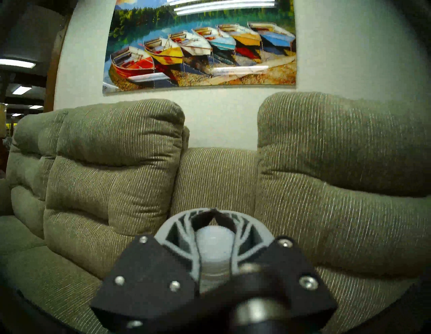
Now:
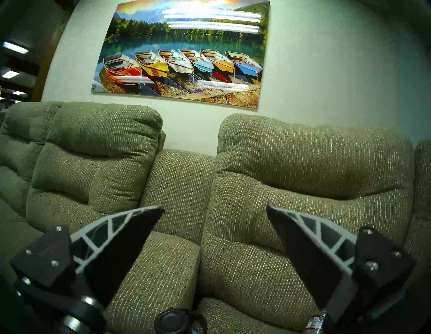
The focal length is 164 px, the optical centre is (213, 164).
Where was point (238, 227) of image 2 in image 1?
[302, 250]
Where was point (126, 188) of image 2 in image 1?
[150, 203]
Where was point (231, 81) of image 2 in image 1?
[259, 56]
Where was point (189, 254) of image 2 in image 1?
hidden
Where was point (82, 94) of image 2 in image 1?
[94, 97]
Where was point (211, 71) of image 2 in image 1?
[233, 47]
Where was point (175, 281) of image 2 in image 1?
out of view
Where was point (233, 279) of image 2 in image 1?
hidden
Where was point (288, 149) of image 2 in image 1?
[365, 135]
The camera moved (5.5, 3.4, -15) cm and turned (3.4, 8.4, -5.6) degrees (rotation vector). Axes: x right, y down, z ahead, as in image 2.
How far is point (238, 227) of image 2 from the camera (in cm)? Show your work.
Same point in image 1: (302, 250)
Lens distortion: too large to triangulate
Depth by eye ≈ 51.8 cm
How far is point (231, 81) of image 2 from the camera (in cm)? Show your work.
Same point in image 1: (259, 56)
Lens distortion: too large to triangulate
Depth by eye ≈ 96.9 cm
